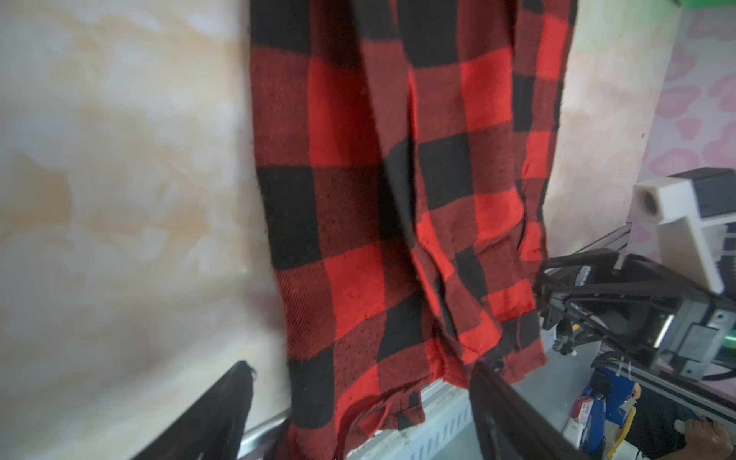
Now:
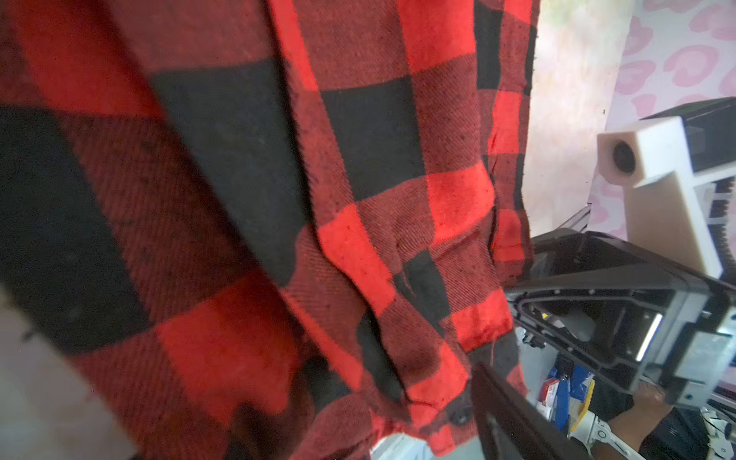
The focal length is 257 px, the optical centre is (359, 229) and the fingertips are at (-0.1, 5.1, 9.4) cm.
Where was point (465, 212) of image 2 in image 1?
[500, 221]
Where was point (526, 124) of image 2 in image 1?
[552, 154]
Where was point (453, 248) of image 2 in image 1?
[490, 246]
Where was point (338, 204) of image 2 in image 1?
[422, 211]
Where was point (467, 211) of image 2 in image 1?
[502, 221]
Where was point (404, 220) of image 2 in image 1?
[458, 224]
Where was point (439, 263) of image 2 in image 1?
[480, 256]
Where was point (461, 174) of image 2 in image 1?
[498, 195]
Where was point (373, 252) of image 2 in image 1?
[437, 244]
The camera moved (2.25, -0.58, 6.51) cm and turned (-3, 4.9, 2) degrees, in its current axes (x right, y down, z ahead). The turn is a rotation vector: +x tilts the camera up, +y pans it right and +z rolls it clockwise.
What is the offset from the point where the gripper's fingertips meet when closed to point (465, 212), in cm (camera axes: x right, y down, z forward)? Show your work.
In image 1: (500, 221)
Lens distortion: small
Corrected for the turn = (500, 221) rotated by (3, -4.9, -2) degrees = (472, 204)
Parallax in y = 204 − 212 = -8 px, too small to triangulate
Depth by eye ≈ 11.6 cm
Right of the camera = (x − centre x) × depth / focal length = (465 − 359) × 11.6 / 257 = 4.8 cm
Down from the camera = (y − centre y) × depth / focal length = (212 − 229) × 11.6 / 257 = -0.8 cm
Offset = (right, down, depth) − fingertips = (4.8, -0.8, 11.6) − (-0.1, 5.1, 9.4) = (4.9, -5.9, 2.2) cm
Is that point where the fingertips would close? no
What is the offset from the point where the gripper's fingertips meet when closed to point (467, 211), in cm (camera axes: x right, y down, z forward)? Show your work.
In image 1: (502, 221)
Lens distortion: small
Corrected for the turn = (502, 221) rotated by (3, -4.9, -2) degrees = (474, 204)
Parallax in x = 474 − 467 = 7 px, too small to triangulate
Depth by eye ≈ 11.6 cm
Right of the camera = (x − centre x) × depth / focal length = (467 − 359) × 11.6 / 257 = 4.9 cm
Down from the camera = (y − centre y) × depth / focal length = (211 − 229) × 11.6 / 257 = -0.8 cm
Offset = (right, down, depth) − fingertips = (4.9, -0.8, 11.6) − (-0.1, 5.1, 9.4) = (5.0, -5.9, 2.2) cm
Is that point where the fingertips would close? no
